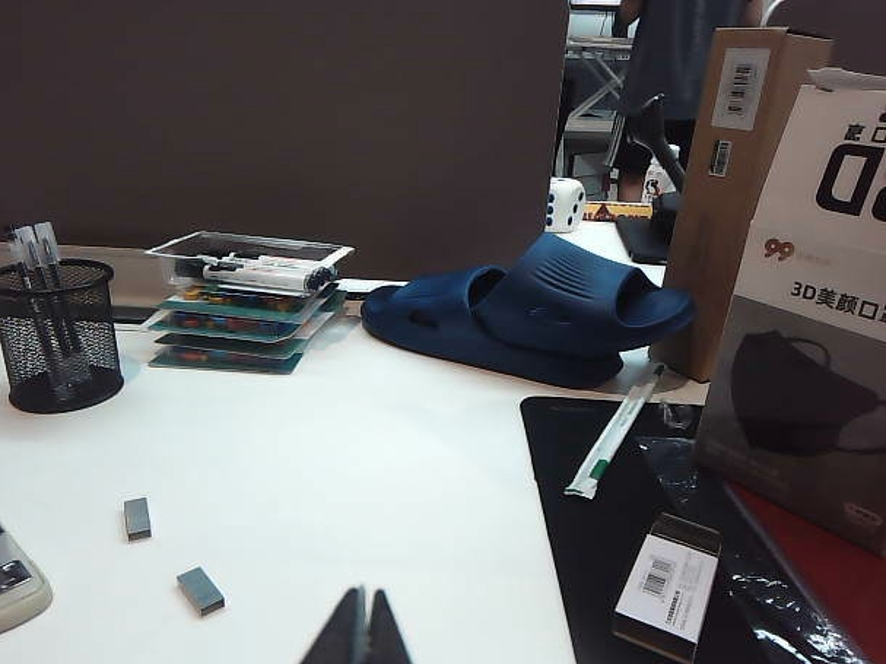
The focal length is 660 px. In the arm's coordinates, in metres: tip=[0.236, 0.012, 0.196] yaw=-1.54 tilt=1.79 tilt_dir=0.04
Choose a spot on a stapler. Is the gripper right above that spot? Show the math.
Stapler: at (2, 590)
Where the gripper would land: below the image
Error right in the image ≈ -0.199 m
Error up in the image ≈ 0.188 m
Image right, in the arm's axes = (cos(yaw), sin(yaw)) = (cos(-1.54), sin(-1.54)) = (0.031, -1.000)
Image up, in the arm's axes = (-sin(yaw), cos(yaw)) = (1.000, 0.031)
Move = error right × image right + error up × image up = -0.199 × (0.031, -1.000) + 0.188 × (1.000, 0.031) = (0.182, 0.205) m
New position = tip + move = (0.236, 0.012) + (0.182, 0.205) = (0.418, 0.217) m
Length of the move = √(0.182² + 0.205²) = 0.274 m
Lined up (within 0.02 m)? 0.274 ≥ 0.02, so no
